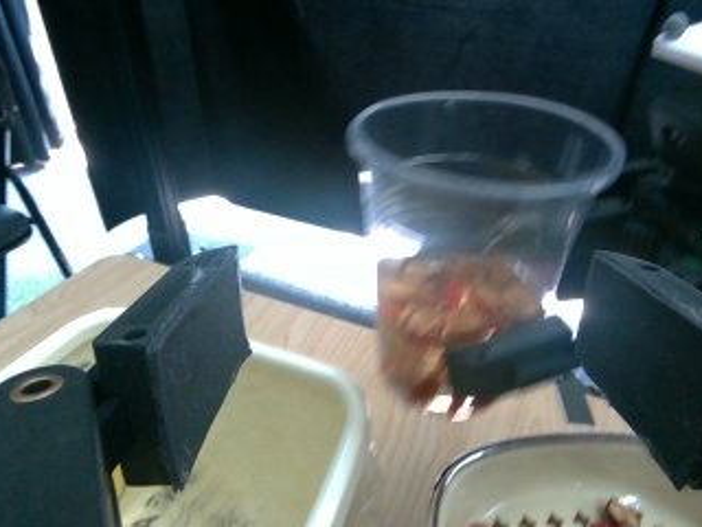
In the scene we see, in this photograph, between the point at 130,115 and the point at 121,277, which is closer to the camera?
the point at 121,277

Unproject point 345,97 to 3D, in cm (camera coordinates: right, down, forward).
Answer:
(-1.3, -41.2, 118.7)

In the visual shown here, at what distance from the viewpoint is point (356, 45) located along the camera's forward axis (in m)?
1.110

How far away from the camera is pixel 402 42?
3.499 ft

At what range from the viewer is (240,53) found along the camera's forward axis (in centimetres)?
125.4

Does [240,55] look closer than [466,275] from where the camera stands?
No

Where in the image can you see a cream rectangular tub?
[330, 427]

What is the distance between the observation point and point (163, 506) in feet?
0.951

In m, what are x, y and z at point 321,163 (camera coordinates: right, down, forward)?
(-0.080, -0.274, 1.314)

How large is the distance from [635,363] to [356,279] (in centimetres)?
138.4

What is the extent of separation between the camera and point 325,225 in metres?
1.415

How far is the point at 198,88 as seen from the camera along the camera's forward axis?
1362mm

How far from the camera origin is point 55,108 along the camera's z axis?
2109mm

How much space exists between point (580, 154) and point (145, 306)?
0.577ft

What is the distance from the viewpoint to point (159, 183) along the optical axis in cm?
139.8

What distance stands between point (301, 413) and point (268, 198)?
127.8 cm

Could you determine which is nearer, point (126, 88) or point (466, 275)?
point (466, 275)

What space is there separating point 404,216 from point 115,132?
134.1 cm
